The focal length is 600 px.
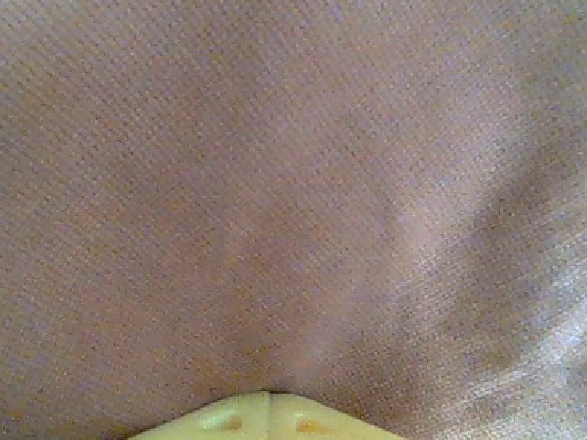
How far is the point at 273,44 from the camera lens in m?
0.07

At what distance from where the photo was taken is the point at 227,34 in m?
0.07

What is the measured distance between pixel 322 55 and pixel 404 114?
1.5 centimetres

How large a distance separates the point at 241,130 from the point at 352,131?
0.051 feet

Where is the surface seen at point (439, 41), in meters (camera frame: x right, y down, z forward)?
(0.020, -0.025, 0.083)

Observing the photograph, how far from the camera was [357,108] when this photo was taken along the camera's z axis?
81 mm

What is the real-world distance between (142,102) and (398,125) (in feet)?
0.12

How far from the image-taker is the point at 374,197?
0.280 feet

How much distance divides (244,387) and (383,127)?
0.04 meters

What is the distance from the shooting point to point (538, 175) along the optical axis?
3.59 inches

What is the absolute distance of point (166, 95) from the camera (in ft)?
0.24

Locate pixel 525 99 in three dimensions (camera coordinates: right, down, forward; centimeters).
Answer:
(3.4, -1.8, 8.8)

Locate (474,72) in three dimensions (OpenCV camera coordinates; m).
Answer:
(0.026, -0.021, 0.085)

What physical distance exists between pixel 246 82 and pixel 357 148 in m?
0.02

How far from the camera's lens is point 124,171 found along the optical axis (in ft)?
0.24

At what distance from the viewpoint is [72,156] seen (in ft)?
0.24

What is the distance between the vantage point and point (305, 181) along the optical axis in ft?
0.27
